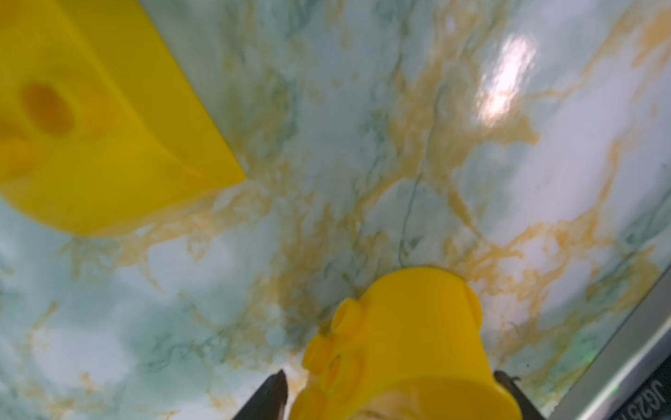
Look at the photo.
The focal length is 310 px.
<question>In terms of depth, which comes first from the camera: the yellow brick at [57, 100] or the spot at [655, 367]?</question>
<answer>yellow brick at [57, 100]</answer>
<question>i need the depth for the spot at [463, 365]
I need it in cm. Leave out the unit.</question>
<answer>5.8</answer>
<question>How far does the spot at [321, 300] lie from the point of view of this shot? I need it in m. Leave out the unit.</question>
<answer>0.092</answer>
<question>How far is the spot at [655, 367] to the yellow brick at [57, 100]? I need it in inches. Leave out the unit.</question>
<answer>6.4</answer>
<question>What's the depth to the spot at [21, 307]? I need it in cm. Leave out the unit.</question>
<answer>10.5</answer>
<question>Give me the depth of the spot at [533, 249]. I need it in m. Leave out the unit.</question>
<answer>0.077</answer>
